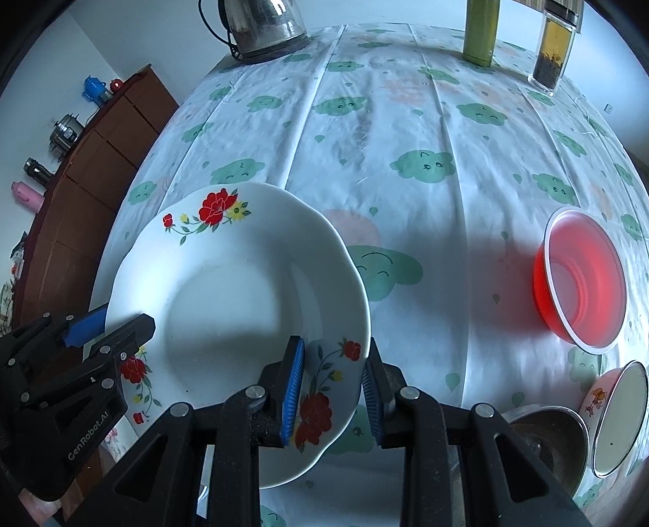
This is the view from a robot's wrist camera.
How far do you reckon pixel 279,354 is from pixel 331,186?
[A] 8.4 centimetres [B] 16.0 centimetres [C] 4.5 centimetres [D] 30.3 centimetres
B
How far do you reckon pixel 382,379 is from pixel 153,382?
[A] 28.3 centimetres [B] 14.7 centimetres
B
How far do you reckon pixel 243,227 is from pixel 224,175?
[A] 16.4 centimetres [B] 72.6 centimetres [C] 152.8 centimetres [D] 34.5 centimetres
A
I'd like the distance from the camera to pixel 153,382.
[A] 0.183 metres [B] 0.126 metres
B
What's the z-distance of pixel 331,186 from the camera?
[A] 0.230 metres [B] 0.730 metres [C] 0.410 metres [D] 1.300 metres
A
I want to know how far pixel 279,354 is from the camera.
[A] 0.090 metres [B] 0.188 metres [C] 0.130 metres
C
